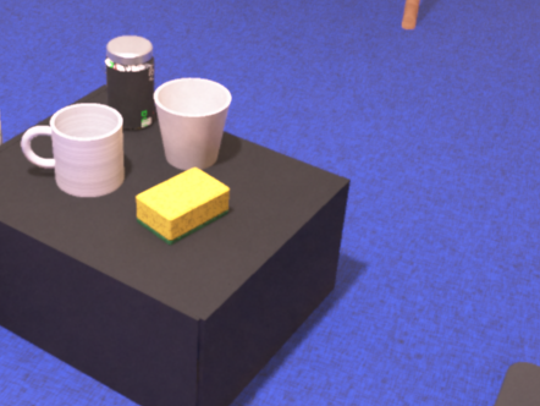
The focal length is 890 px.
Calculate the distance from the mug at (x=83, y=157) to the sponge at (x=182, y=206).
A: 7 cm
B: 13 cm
B
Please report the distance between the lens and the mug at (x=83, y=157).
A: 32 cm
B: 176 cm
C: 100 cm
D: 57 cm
C
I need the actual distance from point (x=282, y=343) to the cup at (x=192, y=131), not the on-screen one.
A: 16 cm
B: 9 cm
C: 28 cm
C
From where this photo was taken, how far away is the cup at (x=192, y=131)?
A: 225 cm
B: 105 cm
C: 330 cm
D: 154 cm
B
